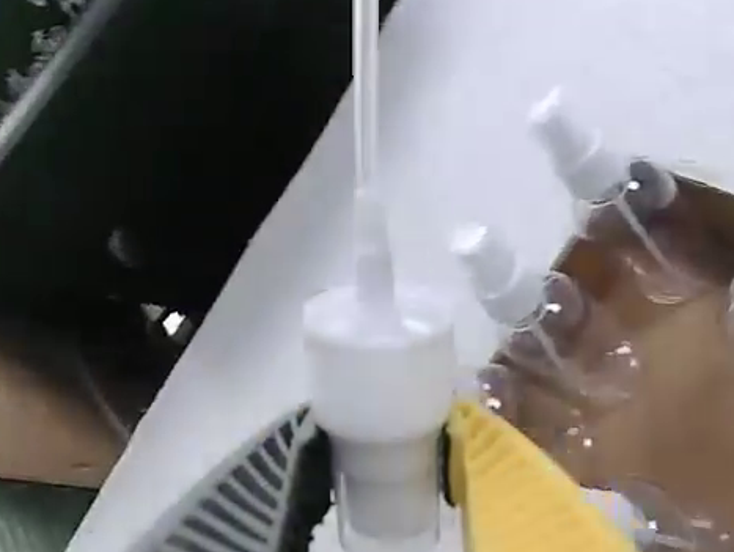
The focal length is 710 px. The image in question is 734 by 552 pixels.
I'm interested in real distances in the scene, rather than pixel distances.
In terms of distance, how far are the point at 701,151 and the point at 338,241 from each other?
0.811 feet

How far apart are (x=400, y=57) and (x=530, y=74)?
0.430 ft

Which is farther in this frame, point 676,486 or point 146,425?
point 146,425

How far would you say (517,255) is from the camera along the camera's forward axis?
417mm

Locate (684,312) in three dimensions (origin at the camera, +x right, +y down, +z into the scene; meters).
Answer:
(0.155, 0.018, 0.340)

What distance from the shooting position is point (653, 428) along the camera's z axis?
326 mm

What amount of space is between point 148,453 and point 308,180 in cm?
24.3

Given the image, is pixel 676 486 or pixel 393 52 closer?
pixel 676 486

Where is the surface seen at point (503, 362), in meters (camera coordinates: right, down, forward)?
(0.074, 0.047, 0.377)

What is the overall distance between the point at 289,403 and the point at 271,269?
0.117 metres

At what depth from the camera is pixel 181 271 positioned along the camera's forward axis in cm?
67.3

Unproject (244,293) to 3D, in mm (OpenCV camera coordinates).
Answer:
(-95, 14, 556)

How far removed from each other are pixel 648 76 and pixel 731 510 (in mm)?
250

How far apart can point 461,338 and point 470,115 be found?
16.7 centimetres

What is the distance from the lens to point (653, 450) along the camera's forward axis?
0.322 metres

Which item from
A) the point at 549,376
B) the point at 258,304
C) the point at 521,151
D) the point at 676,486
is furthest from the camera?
the point at 258,304

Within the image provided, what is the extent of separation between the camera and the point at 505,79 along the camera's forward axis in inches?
19.14

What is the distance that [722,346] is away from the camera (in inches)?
12.67

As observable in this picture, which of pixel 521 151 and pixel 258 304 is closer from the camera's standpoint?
pixel 521 151

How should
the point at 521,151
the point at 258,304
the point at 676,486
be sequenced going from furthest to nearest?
the point at 258,304
the point at 521,151
the point at 676,486

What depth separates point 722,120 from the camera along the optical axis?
37.4 centimetres

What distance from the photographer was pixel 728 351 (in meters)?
0.319

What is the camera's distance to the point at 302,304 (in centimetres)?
50.8
